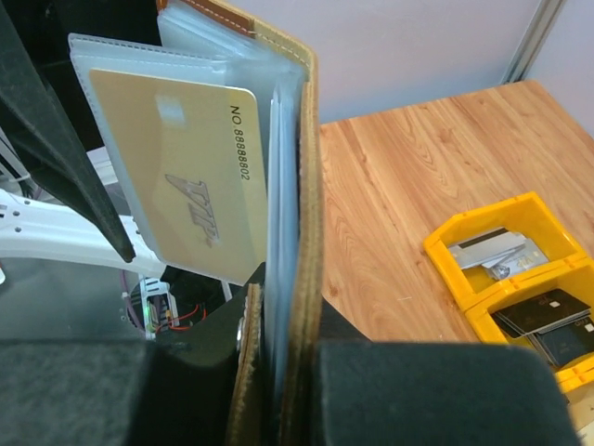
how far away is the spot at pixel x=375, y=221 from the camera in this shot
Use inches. about 26.2 in
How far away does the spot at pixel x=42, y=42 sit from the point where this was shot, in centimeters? about 15.5 cm
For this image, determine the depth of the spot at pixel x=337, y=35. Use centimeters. about 67.8 cm
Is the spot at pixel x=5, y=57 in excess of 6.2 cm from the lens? yes
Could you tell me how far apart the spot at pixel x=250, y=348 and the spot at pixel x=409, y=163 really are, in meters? about 0.704 m
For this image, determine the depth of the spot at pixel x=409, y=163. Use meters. about 0.732 m
